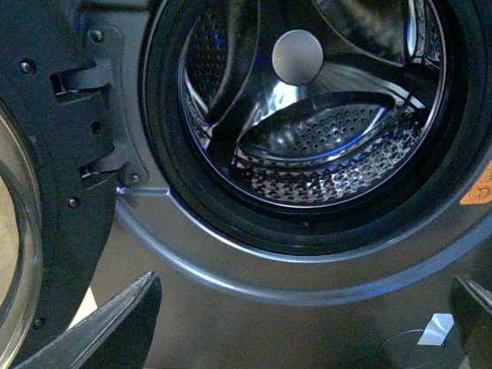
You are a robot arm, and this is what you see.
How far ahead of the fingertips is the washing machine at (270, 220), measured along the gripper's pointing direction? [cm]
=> 35 cm
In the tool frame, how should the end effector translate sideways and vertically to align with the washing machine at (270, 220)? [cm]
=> left 1 cm and down 19 cm
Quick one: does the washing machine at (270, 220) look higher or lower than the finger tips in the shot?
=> higher
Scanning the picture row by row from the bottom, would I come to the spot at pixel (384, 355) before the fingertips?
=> yes
